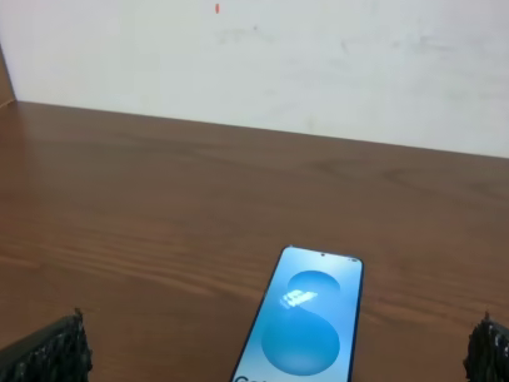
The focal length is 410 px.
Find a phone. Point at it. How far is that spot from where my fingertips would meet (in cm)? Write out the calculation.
Where the fingertips would meet: pixel (279, 343), depth ≈ 9.5 cm
Phone: pixel (289, 380), depth ≈ 26.1 cm
Ahead = object depth - fingertip depth = 26.1 - 9.5 = 16.6 cm
Right of the fingertips ≈ 0.5 cm
Down from the fingertips ≈ 8.2 cm
Straight-line distance = √(ahead² + right² + down²) = √(16.6² + 0.5² + 8.2²) = 18.5 cm
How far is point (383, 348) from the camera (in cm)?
29.4
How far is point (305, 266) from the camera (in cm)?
35.4
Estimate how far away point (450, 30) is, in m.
0.515
